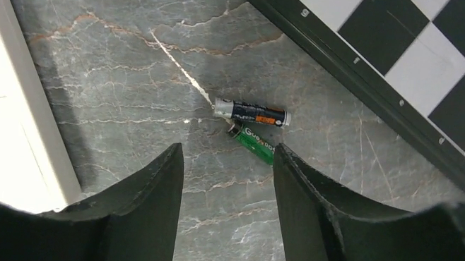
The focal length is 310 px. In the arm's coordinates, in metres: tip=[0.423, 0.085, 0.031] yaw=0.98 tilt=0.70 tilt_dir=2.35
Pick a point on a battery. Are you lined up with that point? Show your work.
Battery: at (230, 109)
Where the gripper would land if lowered straight down: (222, 137)
Offset right in the picture ≈ 0.003 m
Offset up in the picture ≈ 0.017 m
Picture right, in the arm's axes = (cos(yaw), sin(yaw)) = (cos(0.98), sin(0.98)) = (0.557, 0.830)
Picture up, in the arm's axes = (-sin(yaw), cos(yaw)) = (-0.830, 0.557)
Move = offset right × picture right + offset up × picture up = 0.003 × (0.557, 0.830) + 0.017 × (-0.830, 0.557) = (-0.012, 0.012) m
Target = tip + move = (0.423, 0.085) + (-0.012, 0.012) = (0.411, 0.097) m
Length of the move = √((-0.012)² + 0.012²) = 0.017 m
Lined up (within 0.02 m)? 0.017 < 0.02, so yes
